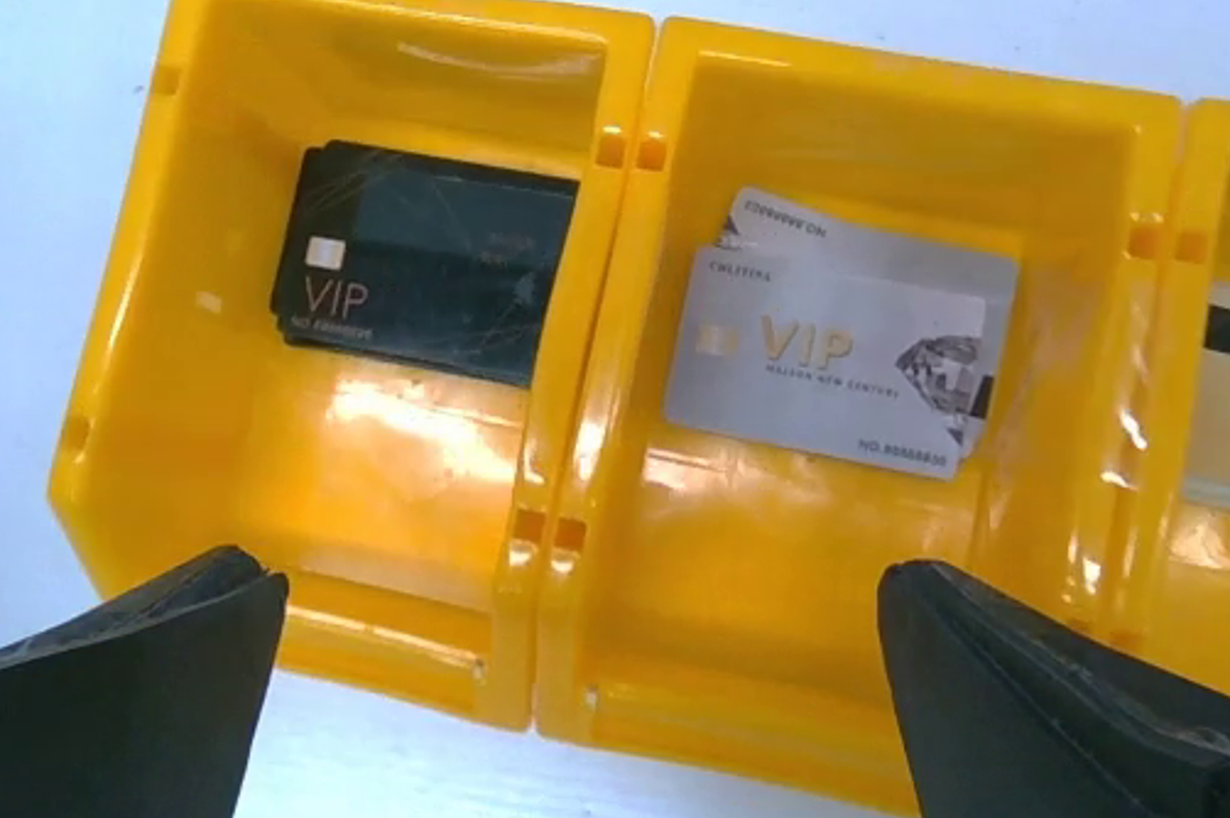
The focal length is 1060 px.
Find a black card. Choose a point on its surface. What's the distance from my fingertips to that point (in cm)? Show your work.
Where the fingertips would meet: pixel (574, 574), depth ≈ 14.9 cm
Black card: pixel (427, 265), depth ≈ 30.9 cm
Ahead = object depth − fingertip depth = 30.9 − 14.9 = 16.0 cm
Right of the fingertips ≈ -4.5 cm
Down from the fingertips ≈ -7.0 cm
Total distance = √(ahead² + right² + down²) = √(16.0² + (-4.5)² + (-7.0)²) = 18.0 cm
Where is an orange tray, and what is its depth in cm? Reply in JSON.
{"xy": [373, 608], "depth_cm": 29.3}
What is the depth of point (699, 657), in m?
0.306
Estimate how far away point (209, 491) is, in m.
0.305
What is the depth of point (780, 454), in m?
0.312
